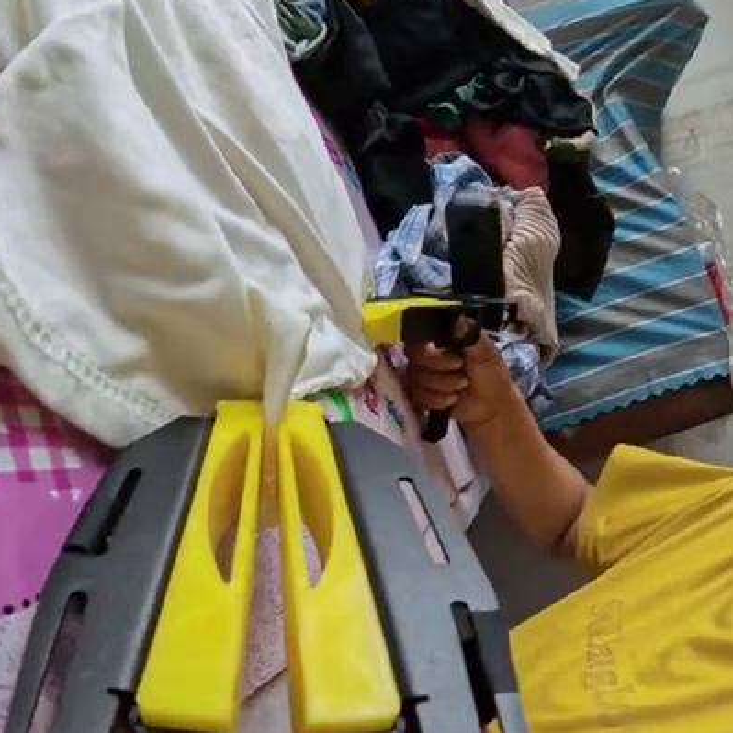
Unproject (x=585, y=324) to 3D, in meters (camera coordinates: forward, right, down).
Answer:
(1.544, 0.673, -0.136)

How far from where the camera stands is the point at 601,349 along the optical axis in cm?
152.7

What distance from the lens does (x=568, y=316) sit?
1.560 metres

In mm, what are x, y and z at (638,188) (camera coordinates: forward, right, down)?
(1492, 864, -556)

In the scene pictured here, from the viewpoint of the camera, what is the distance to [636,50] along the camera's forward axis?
1475 mm

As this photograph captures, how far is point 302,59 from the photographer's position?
2.223ft

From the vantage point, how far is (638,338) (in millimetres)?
1492

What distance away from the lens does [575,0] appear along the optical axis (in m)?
1.457

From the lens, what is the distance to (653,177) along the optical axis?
148.4 centimetres

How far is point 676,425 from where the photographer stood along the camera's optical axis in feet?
4.748

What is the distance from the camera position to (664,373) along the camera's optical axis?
1.462 m

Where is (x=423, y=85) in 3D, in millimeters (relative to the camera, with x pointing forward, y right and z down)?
(1046, 143, -603)

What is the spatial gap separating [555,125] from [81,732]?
49.92 inches
